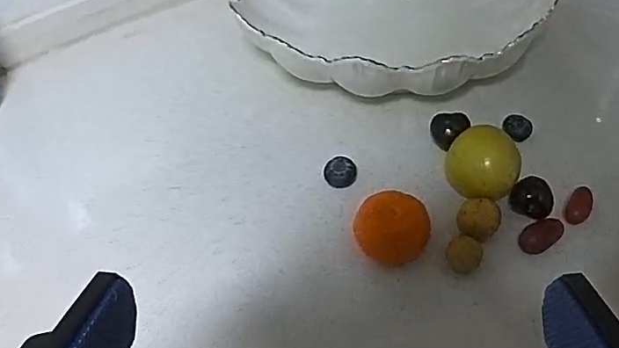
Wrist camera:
**Question:** Scanning the image from right to left, is the orange @ (390,223) passed before the green-yellow round fruit @ (484,160)?
**Answer:** no

**Question:** Which direction, right or left as seen in the image, should the blueberry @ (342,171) be nudged to get it closer to the green-yellow round fruit @ (484,160)?
**Answer:** right

